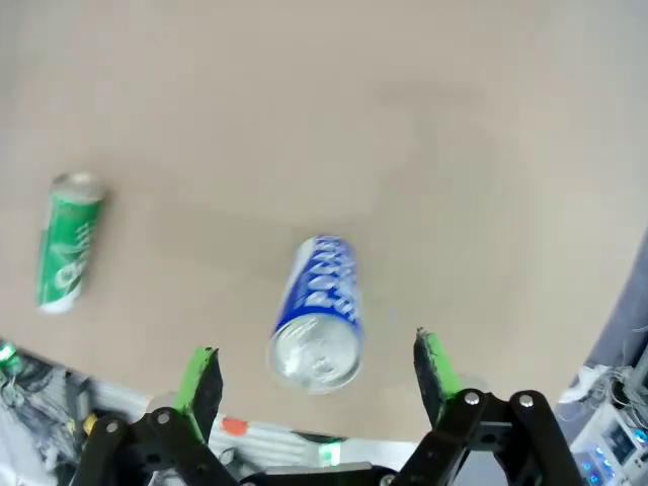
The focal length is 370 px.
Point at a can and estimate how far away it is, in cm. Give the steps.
Position in the image: (318, 338)
Edge pixels: (283, 308), (360, 319)
Span in the image = sqrt((360 - 283)^2 + (319 - 308)^2) = 78 px
Real span: about 4.5 cm
Depth = focal length * real span / span in the image = 370 * 4.5 / 78 = 21.3 cm
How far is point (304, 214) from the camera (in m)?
0.31
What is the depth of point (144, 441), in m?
0.09
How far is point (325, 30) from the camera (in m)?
0.25
